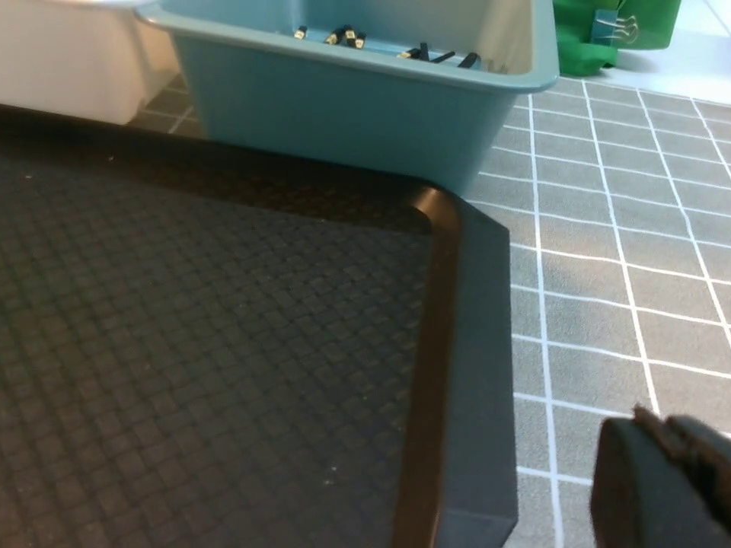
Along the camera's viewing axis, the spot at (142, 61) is 45.4 cm out.
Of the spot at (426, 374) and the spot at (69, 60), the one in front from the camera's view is the spot at (426, 374).
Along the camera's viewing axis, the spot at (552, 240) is 42.7 cm out.
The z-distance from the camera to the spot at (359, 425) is 28.8 cm.
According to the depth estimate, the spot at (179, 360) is 30.4 cm from the camera.
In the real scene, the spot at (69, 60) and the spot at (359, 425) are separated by 29.1 cm, point to point.
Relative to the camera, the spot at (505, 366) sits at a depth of 28.8 cm.
